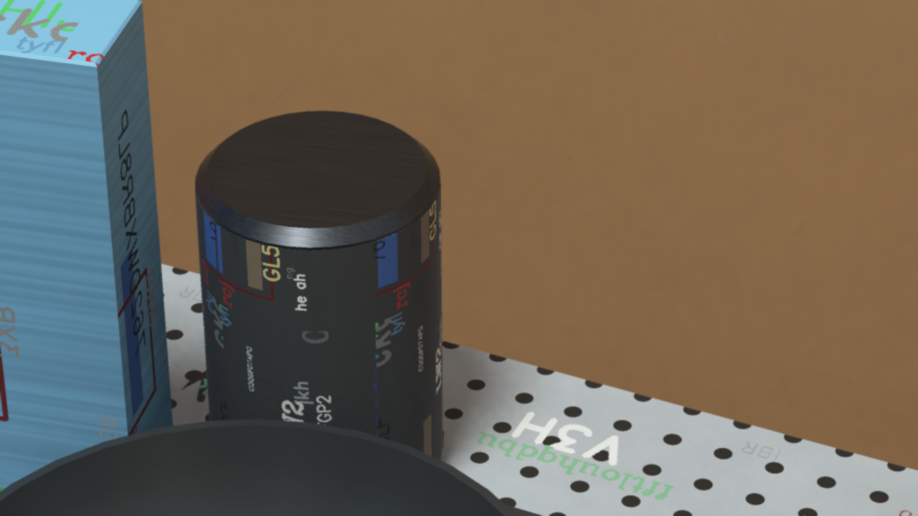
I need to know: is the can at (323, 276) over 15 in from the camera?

yes

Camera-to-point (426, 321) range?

35.4 in

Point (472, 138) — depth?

48.3 in

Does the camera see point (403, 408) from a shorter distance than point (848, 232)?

yes

